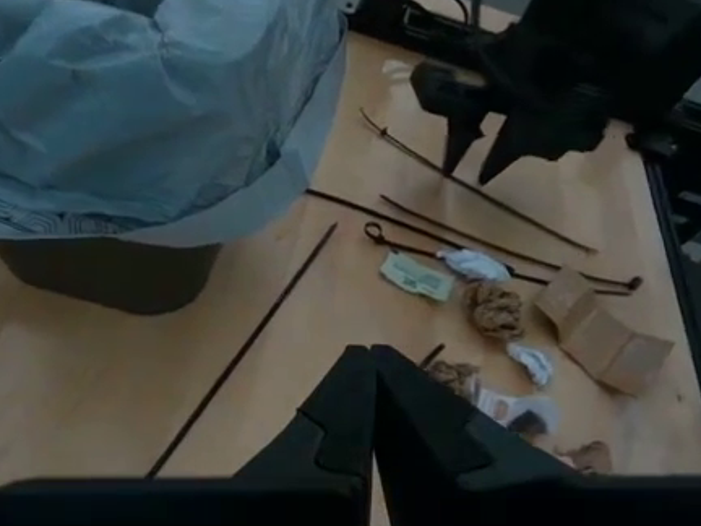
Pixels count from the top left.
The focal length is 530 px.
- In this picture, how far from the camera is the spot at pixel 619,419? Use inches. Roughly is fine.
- Approximately 17 in.
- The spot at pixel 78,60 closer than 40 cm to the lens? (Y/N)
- Y
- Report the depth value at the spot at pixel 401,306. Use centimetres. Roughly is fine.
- The spot at pixel 401,306 sits about 44 cm away.
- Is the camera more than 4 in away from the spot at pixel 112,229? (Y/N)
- Y
